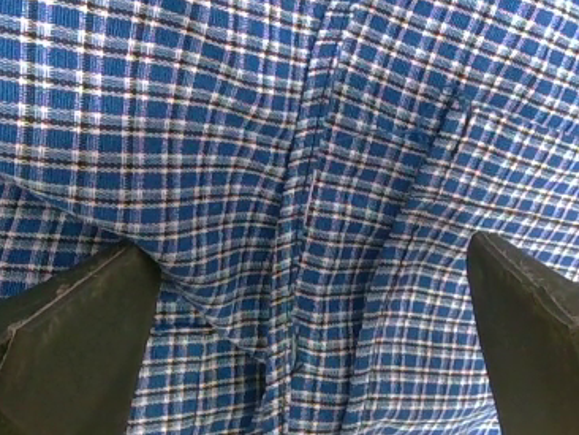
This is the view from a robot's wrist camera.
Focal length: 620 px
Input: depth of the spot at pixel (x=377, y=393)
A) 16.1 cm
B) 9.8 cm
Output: A
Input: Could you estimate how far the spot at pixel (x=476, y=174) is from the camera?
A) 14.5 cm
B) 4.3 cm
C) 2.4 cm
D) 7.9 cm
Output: A
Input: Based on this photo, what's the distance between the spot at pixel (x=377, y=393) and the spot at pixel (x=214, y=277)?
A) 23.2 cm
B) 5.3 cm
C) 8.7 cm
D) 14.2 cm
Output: B
